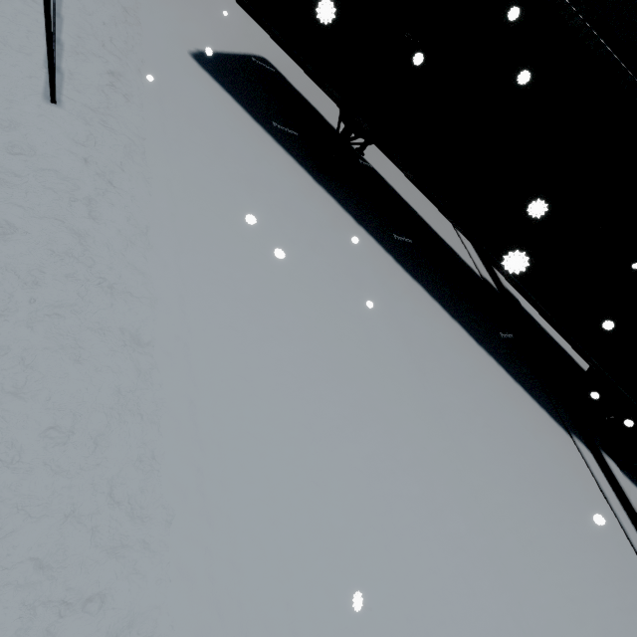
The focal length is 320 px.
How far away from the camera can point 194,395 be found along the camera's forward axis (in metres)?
3.29

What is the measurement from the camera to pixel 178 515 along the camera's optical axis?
2.75 metres

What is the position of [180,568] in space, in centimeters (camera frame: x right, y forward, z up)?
(-112, 259, -203)

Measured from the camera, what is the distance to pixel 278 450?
3480 mm

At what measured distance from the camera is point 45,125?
147 inches

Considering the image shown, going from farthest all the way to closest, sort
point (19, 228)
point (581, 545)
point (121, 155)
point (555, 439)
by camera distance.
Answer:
point (555, 439) > point (581, 545) > point (121, 155) > point (19, 228)

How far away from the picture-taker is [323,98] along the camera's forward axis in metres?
9.20

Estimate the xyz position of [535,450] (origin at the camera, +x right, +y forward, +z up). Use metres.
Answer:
(4.25, 6.22, -2.57)

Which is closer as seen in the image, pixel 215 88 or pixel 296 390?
pixel 296 390

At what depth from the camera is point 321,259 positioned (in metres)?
5.54

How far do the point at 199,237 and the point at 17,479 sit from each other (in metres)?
3.08

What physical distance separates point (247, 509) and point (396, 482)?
79.0 inches

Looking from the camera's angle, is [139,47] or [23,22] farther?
[139,47]

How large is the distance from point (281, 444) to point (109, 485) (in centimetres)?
160

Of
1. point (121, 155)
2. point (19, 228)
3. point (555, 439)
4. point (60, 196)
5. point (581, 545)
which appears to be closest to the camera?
point (19, 228)

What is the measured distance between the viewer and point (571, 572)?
5.07 m

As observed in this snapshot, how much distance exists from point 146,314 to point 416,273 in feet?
18.2

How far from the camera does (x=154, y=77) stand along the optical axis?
216 inches

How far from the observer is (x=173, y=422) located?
3.08 meters

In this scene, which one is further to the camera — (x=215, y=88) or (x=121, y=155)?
(x=215, y=88)

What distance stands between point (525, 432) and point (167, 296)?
22.6 ft

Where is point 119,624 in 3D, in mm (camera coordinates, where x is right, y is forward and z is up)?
(-1376, 2207, -2121)

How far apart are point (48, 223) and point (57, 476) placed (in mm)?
2438
